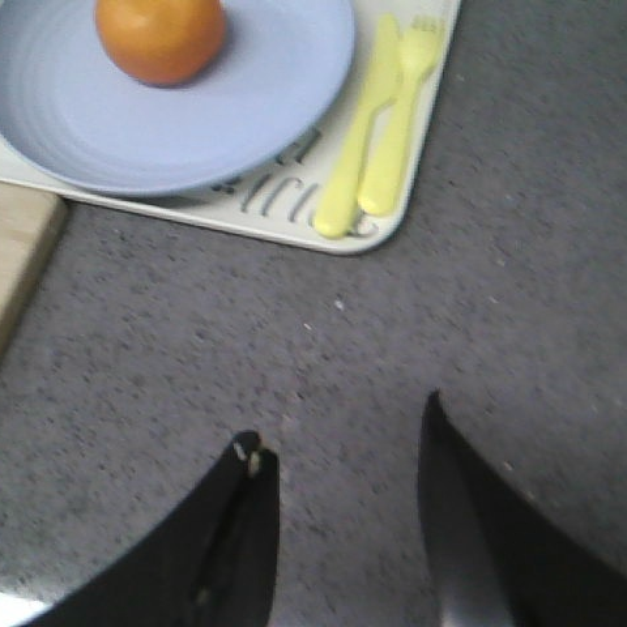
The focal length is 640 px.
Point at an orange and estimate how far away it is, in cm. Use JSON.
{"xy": [161, 42], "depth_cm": 36.7}
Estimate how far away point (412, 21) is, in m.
0.429
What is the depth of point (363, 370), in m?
0.335
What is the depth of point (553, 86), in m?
0.411
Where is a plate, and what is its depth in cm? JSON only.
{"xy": [103, 131], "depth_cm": 40.2}
